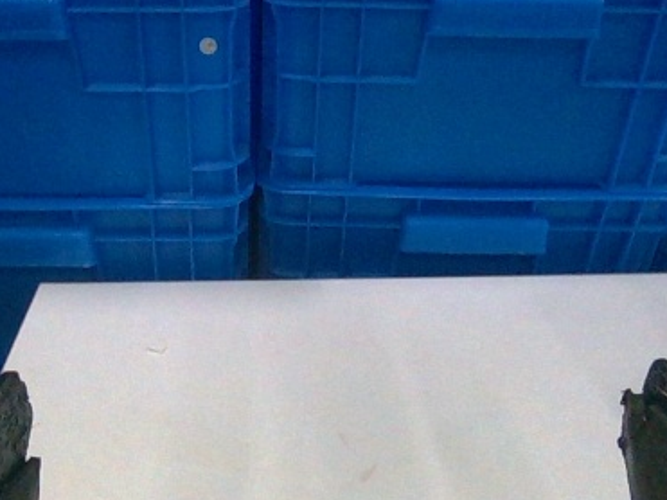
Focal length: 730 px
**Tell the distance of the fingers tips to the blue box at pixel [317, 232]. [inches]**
17.1

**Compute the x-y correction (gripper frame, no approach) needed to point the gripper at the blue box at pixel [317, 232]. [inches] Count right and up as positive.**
1.2, -7.8

